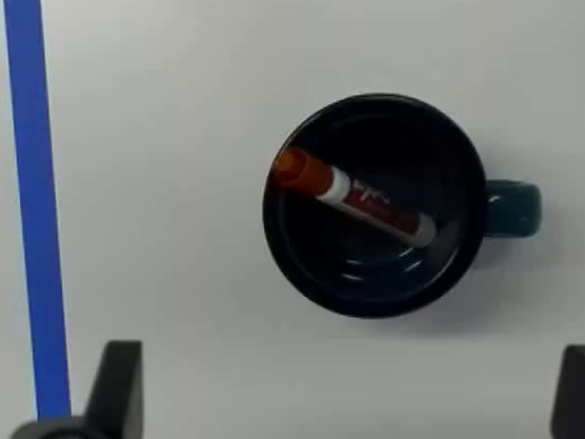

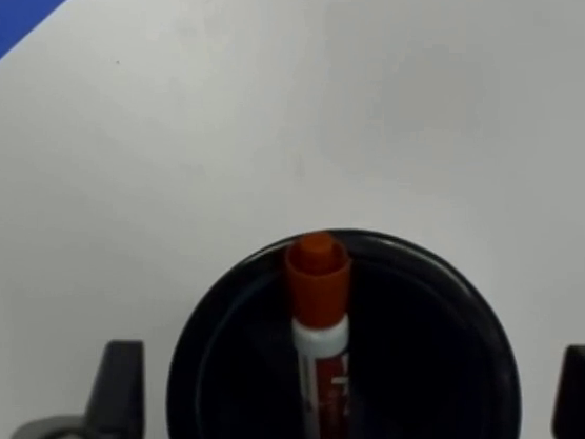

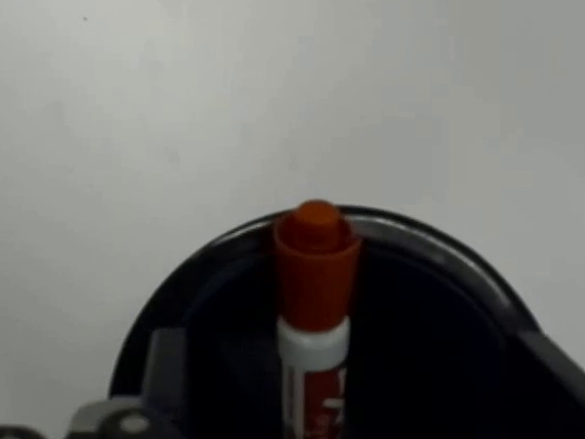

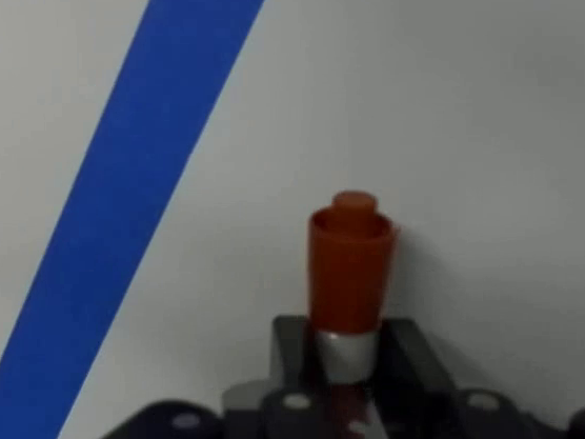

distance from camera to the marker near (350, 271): 15cm
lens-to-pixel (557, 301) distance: 18cm
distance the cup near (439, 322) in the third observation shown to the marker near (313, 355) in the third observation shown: 4cm
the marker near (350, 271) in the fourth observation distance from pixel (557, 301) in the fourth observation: 6cm
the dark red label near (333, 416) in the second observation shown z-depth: 24cm
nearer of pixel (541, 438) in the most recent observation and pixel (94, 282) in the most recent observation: Pixel (541, 438) in the most recent observation
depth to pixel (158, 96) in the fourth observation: 18cm
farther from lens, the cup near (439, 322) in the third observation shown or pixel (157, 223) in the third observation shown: Pixel (157, 223) in the third observation shown
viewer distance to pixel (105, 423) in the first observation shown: 12cm
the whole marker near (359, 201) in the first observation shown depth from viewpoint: 37cm
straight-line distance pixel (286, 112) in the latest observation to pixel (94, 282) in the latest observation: 6cm
